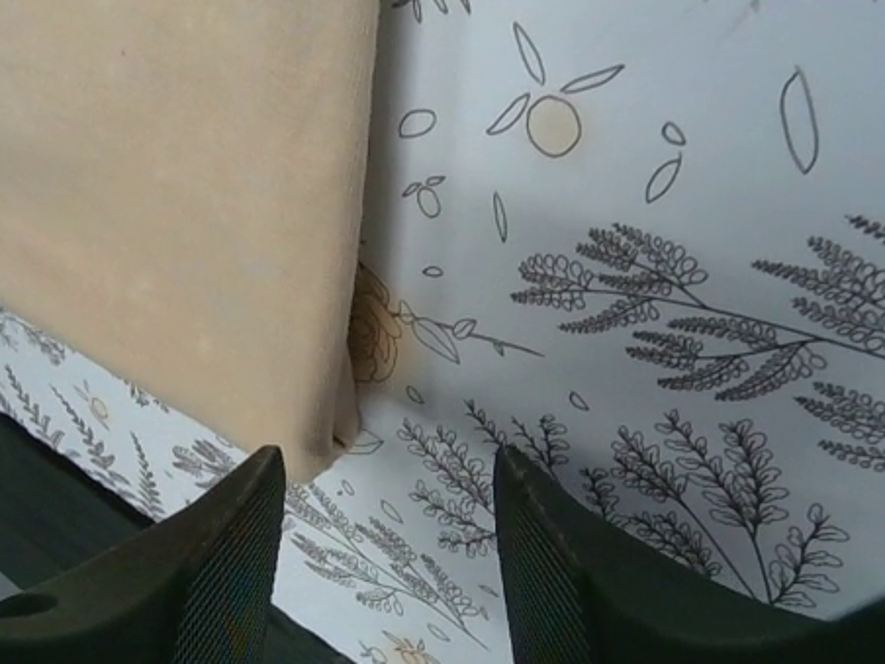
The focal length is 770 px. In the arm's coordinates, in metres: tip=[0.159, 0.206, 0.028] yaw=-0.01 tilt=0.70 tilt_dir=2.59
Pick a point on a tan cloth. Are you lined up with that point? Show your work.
Tan cloth: pixel (100, 89)
Where the gripper would land if lowered vertically: (440, 418)
Offset right in the picture ≈ -0.083 m
Offset up in the picture ≈ 0.060 m
Picture right, in the arm's axes = (cos(yaw), sin(yaw)) = (cos(-0.01), sin(-0.01)) = (1.000, -0.010)
Picture up, in the arm's axes = (-sin(yaw), cos(yaw)) = (0.010, 1.000)
Move = offset right * picture right + offset up * picture up = -0.083 * (1.000, -0.010) + 0.060 * (0.010, 1.000) = (-0.082, 0.061) m
Goal = tip + move = (0.159, 0.206) + (-0.082, 0.061) = (0.077, 0.267) m
Length of the move = sqrt((-0.082)^2 + 0.061^2) = 0.102 m
Lined up (within 0.02 m)? 0.102 >= 0.02, so no
